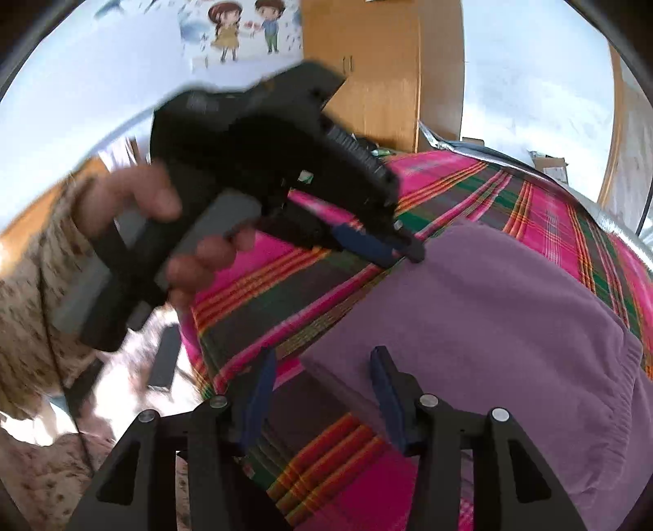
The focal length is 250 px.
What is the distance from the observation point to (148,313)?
3.64 inches

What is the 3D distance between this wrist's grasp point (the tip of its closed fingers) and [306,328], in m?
0.039

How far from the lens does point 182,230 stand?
0.311ft

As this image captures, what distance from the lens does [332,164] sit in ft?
0.323

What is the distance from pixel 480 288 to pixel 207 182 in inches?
6.84

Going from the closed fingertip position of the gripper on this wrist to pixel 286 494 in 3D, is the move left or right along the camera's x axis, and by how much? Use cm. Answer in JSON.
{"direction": "left", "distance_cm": 1.9}

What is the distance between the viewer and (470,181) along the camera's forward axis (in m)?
0.390

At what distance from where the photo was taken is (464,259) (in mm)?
165

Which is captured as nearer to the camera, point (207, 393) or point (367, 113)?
point (207, 393)

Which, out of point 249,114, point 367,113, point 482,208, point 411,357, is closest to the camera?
point 249,114

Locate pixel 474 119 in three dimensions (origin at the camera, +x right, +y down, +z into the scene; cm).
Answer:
(90.0, -100.1, 105.8)

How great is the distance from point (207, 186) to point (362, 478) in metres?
0.155

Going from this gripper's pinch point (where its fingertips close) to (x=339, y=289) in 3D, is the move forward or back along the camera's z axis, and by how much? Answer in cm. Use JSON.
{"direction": "forward", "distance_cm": 6.2}

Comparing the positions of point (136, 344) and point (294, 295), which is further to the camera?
point (136, 344)

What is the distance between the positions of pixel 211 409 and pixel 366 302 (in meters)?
0.108

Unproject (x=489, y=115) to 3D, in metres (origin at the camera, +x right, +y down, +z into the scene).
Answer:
(0.960, -0.991, 0.963)

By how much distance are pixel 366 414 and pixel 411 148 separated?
3.868ft

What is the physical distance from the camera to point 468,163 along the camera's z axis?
0.500 meters

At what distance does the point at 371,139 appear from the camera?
1116 millimetres

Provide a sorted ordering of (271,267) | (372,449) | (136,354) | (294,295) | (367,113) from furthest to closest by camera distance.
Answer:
(367,113) → (136,354) → (271,267) → (294,295) → (372,449)

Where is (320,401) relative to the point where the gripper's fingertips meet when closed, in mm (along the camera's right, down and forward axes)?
(-3, 26, -2)

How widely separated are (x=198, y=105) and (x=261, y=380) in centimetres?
11.3

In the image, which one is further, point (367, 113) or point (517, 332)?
point (367, 113)

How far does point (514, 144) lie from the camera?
0.943 meters

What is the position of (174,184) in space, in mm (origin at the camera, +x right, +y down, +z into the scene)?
(-66, -45, 90)

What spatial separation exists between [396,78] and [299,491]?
4.253 feet

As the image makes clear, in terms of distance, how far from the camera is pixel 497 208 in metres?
0.302
